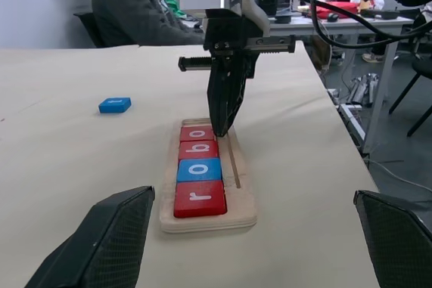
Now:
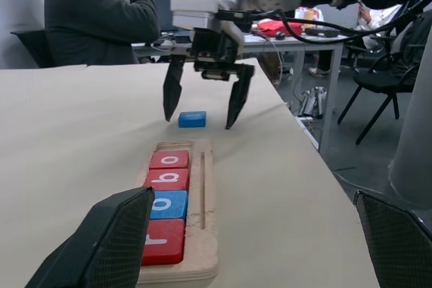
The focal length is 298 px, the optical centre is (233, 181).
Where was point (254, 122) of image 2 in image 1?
[296, 107]
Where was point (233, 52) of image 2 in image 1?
moved
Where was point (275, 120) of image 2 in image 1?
[318, 106]
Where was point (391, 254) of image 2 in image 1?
on the gripper
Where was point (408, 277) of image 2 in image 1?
on the gripper
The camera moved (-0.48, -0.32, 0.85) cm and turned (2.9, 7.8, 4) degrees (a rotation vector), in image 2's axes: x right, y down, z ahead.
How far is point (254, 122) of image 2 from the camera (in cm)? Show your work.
In image 1: (296, 107)
Lens distortion: small
With the camera's turn undone = (296, 107) rotated by (-2.9, -7.8, -4) degrees = (250, 121)
Shift in x = 250 - 254 = -4 px, too small to triangulate
Estimated depth ≈ 39.7 cm
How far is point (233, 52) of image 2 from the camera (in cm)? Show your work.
In image 1: it moved, so can't triangulate
Estimated depth ≈ 32.8 cm
